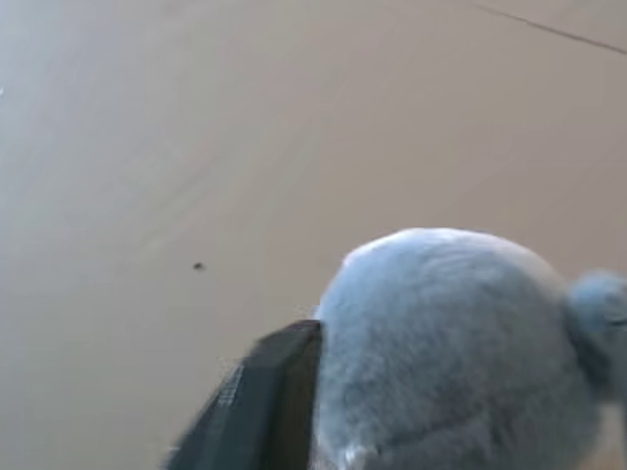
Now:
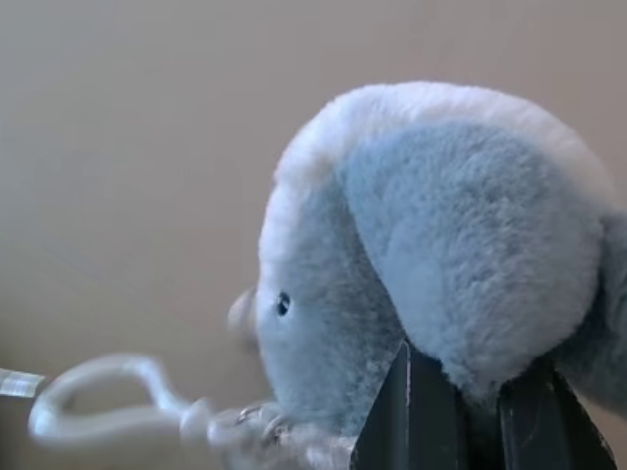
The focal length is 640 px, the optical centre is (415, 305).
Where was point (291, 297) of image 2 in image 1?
moved
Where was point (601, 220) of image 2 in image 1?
moved
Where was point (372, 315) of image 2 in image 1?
moved
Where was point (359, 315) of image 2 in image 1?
moved
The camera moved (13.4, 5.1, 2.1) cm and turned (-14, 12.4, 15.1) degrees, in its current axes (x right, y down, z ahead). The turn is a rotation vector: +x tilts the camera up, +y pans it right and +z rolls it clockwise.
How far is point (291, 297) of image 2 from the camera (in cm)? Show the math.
Same point in image 1: it moved, so can't triangulate
Estimated depth ≈ 11.0 cm
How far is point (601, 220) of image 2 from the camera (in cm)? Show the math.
Same point in image 1: it moved, so can't triangulate
Estimated depth ≈ 10.0 cm
